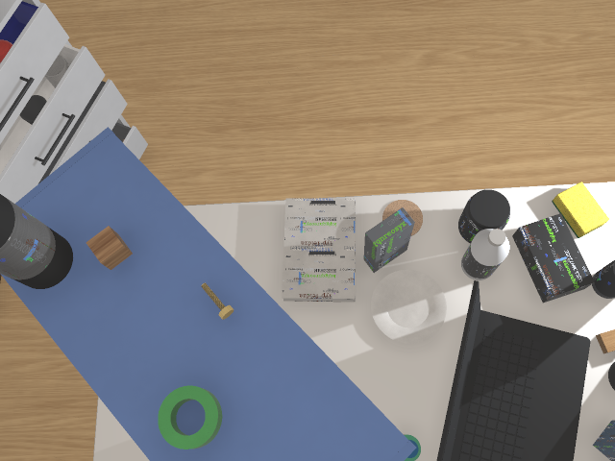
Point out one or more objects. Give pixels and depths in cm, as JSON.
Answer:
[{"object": "box", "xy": [553, 257], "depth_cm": 123.2}, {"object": "book", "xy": [319, 251], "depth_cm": 130.3}, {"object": "bottle", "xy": [485, 254], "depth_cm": 115.5}]

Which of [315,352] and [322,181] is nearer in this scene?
[315,352]

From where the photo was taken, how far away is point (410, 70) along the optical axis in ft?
7.662

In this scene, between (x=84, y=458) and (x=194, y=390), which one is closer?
(x=194, y=390)

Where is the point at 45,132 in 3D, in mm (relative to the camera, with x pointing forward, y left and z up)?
(1680, 714, 269)

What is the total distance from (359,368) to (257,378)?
2.296 feet

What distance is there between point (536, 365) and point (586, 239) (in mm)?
295

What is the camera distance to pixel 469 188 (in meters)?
2.167

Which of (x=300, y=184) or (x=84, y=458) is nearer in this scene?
(x=84, y=458)

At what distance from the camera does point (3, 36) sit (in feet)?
5.529

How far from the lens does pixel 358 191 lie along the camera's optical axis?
2.193m

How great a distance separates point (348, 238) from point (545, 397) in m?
0.496

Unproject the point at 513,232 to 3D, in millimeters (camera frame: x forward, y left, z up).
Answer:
(1317, -440, -5)

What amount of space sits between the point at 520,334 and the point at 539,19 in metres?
1.591

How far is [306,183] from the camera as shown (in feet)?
7.276

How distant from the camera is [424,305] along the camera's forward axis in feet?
4.188

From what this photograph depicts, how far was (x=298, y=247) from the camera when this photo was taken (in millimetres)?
1309

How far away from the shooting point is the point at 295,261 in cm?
129.9
